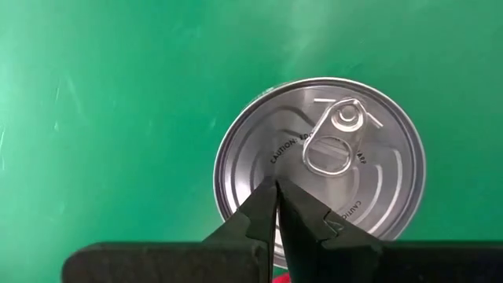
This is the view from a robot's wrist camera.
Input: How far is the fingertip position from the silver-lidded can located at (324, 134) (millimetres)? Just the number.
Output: 33
